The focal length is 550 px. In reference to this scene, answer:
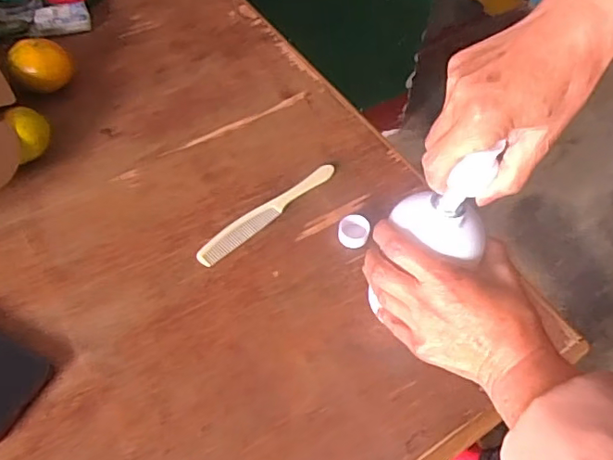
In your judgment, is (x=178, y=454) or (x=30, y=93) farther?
(x=30, y=93)

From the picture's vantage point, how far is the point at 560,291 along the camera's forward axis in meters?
1.363

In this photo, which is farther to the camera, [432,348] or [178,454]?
[178,454]

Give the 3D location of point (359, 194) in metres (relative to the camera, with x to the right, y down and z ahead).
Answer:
(0.057, -0.038, 0.589)

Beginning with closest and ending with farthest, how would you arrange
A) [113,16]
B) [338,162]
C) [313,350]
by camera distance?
[313,350] → [338,162] → [113,16]

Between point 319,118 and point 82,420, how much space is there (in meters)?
0.405

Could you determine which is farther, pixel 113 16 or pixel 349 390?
pixel 113 16

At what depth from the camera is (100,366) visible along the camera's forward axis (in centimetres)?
46.9

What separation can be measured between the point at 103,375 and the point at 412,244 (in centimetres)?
28.2

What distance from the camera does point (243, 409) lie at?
45.5cm

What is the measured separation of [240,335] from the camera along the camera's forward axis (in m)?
0.490

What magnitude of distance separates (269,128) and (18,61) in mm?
289

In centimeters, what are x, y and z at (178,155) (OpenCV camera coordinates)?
(-14.3, -8.3, 61.1)

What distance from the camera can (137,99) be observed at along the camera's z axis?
65.4cm

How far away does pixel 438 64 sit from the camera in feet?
5.754

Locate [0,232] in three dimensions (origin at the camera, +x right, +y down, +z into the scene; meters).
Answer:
(-0.301, 0.002, 0.541)

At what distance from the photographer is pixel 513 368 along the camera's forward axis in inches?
13.81

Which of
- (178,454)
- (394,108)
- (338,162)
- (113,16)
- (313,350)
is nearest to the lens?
(178,454)

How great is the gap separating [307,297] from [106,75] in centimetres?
38.5

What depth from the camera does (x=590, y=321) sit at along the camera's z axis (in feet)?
4.334

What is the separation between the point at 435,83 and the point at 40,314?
1512mm

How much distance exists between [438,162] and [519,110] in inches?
2.13

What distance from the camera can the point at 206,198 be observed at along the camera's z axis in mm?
575
